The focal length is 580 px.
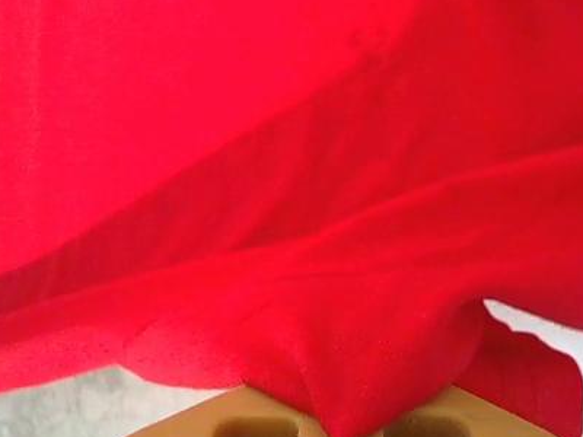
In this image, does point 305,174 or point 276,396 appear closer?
point 276,396

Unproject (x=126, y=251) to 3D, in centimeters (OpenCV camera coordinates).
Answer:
(-10.5, 2.0, 37.9)

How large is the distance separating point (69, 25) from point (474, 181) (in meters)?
0.289

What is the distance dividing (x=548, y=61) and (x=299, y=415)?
0.176 meters

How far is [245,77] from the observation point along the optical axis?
292 millimetres

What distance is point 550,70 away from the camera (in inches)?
7.87

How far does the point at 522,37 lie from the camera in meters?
0.204

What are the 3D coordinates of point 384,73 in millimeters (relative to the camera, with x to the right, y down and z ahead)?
(40, -63, 243)

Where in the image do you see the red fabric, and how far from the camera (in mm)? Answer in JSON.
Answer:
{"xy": [315, 120], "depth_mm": 269}

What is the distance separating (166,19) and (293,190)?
12.5cm

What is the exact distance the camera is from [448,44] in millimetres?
222

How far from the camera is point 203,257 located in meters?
0.335

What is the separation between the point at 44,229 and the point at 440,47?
0.329 meters

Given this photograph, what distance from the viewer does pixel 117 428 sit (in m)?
0.429

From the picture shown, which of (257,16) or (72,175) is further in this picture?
(72,175)

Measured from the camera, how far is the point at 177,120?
32.9cm

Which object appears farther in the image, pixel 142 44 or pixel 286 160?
pixel 142 44

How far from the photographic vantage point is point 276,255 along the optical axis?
293mm
